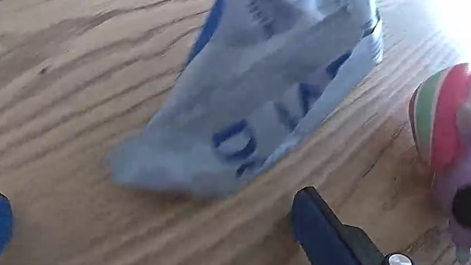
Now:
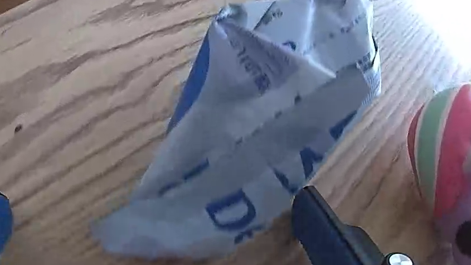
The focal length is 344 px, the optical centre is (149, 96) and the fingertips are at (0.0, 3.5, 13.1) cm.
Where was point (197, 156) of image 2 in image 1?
[206, 91]
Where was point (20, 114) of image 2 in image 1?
[46, 59]
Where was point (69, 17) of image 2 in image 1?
out of view
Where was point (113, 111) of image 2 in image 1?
[133, 61]
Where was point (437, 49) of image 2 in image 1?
[445, 44]
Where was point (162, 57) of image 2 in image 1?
[183, 19]
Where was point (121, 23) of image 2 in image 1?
out of view
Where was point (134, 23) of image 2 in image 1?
out of view
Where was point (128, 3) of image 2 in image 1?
out of view
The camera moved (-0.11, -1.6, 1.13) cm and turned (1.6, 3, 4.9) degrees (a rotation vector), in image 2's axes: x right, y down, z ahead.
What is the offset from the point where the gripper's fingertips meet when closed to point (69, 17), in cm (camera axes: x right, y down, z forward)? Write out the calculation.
In image 1: out of view, so can't triangulate
Depth ≈ 16.5 cm
Right of the camera ≈ -4.0 cm
Down from the camera ≈ -3.9 cm
Offset = (right, down, depth) - fingertips = (-4.0, -3.9, 16.5) - (0.0, 3.5, 13.1) = (-4.0, -7.4, 3.4) cm
Between the fingers? no
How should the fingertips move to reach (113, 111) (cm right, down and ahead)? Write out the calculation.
In image 1: (133, 61)
Lens distortion: small
Corrected for the turn = (133, 61) rotated by (-1.6, -3, -4.9) degrees = (112, 73)
Parallax in y = 73 - 111 = -38 px
Pixels from centre = 73 - 96 = -23 px
Depth = (focal length * move down - pixels from centre * move ahead) / parallax = (344 * (-1.6) - (-23) * 1.13) / (-38) = (-550.4 - (-25.99)) / (-38) = -524.41 / (-38) = 13.8 cm
Right of the camera = (x - centre x) * depth / focal length = (113 - 149) * 13.8 / 344 = -1.4 cm
Down from the camera = (y - centre y) * depth / focal length = (111 - 96) * 13.8 / 344 = 0.6 cm
Offset = (right, down, depth) - fingertips = (-1.4, 0.6, 13.8) - (0.0, 3.5, 13.1) = (-1.4, -2.9, 0.7) cm
Between the fingers? no
